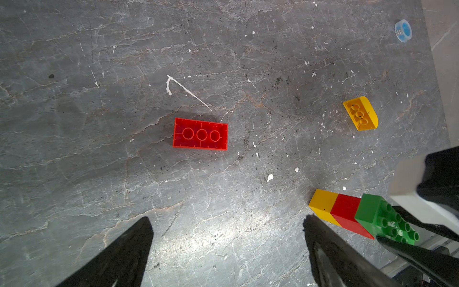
Where in the image can you see a yellow round-topped brick? Not visible? Then just say "missing". (x=360, y=114)
